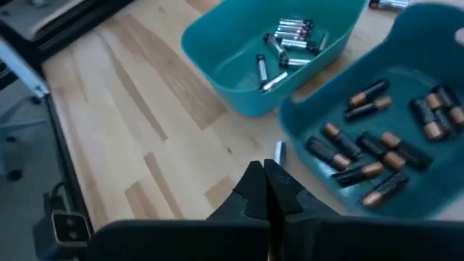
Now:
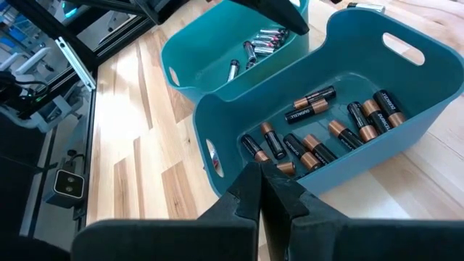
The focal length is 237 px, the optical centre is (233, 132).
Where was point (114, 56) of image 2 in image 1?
[67, 50]
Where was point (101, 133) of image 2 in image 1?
[86, 152]
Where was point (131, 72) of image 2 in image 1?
[104, 70]
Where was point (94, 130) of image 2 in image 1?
[71, 149]
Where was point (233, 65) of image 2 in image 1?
[261, 60]
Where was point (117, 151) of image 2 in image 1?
[123, 174]
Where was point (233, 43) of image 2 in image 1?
[251, 36]
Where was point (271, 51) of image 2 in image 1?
[303, 45]
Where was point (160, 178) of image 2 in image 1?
[205, 199]
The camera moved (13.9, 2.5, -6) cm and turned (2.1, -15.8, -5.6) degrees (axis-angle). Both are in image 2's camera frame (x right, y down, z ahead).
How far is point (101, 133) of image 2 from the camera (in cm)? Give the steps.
Same point in image 1: (86, 152)
Lens distortion: small
Corrected for the turn = (86, 152) rotated by (-2.1, 15.8, 5.6) degrees = (163, 148)
Shift in x = 163 - 101 = 62 px
Pixels from centre = 163 - 233 = -70 px
Depth = (focal length * move right - pixels from centre * move ahead) / shift = (237 * 13.9 - (-70) * (-6)) / 62 = (3294.3 - 420) / 62 = 2874.3 / 62 = 46.4 cm
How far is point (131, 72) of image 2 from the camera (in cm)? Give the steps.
Same point in image 1: (104, 70)
Lens distortion: small
Corrected for the turn = (104, 70) rotated by (-2.1, 15.8, 5.6) degrees = (185, 77)
Shift in x = 185 - 131 = 54 px
Pixels from centre = 185 - 233 = -48 px
Depth = (focal length * move right - pixels from centre * move ahead) / shift = (237 * 13.9 - (-48) * (-6)) / 54 = (3294.3 - 288) / 54 = 3006.3 / 54 = 55.7 cm
